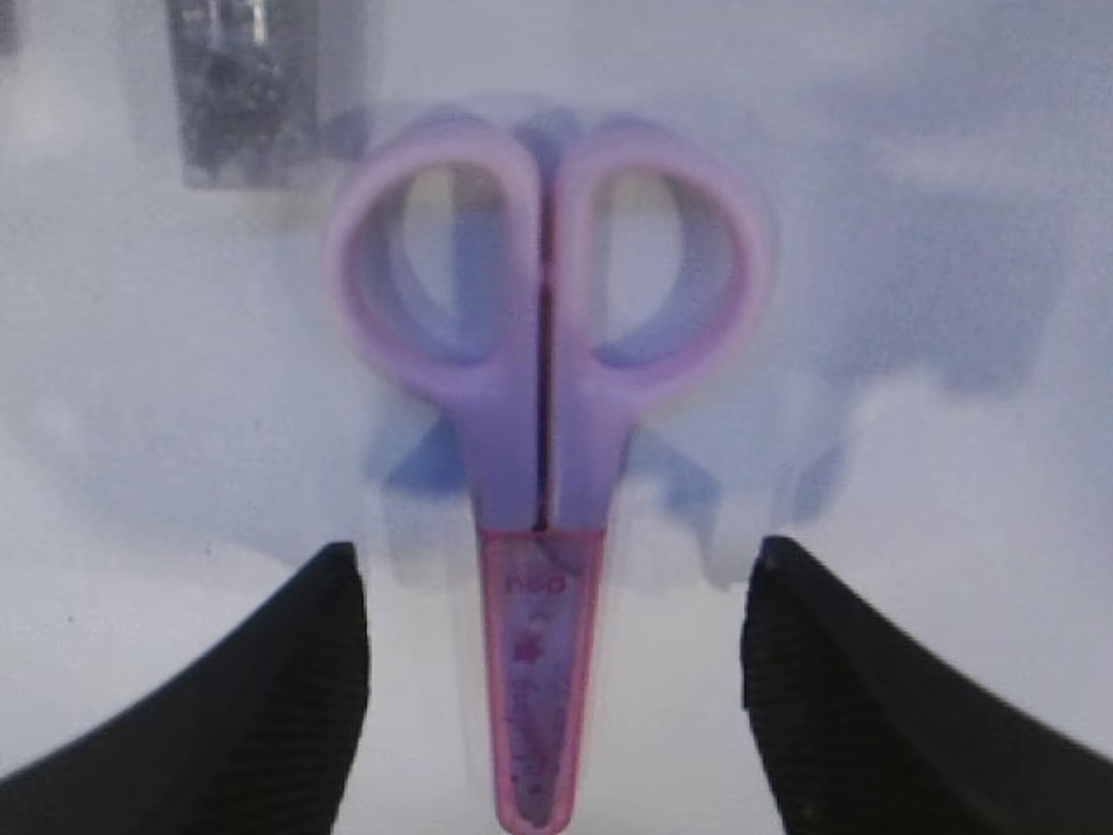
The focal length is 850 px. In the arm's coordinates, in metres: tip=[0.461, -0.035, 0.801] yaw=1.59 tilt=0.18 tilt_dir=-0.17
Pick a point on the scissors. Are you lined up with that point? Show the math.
Scissors: pixel (548, 451)
Spot straight below the gripper: (552, 556)
Gap right in the image ≈ -0.001 m
Gap up in the image ≈ 0.017 m
Image right, in the arm's axes = (cos(yaw), sin(yaw)) = (cos(1.59), sin(1.59)) = (-0.019, 1.000)
Image up, in the arm's axes = (-sin(yaw), cos(yaw)) = (-1.000, -0.019)
Move = gap right * image right + gap up * image up = -0.001 * (-0.019, 1.000) + 0.017 * (-1.000, -0.019) = (-0.017, -0.001) m
New position = tip + move = (0.461, -0.035) + (-0.017, -0.001) = (0.444, -0.036) m
Distance to move = sqrt((-0.017)^2 + (-0.001)^2) = 0.017 m
Lined up (within 0.02 m)? 0.017 < 0.02, so yes
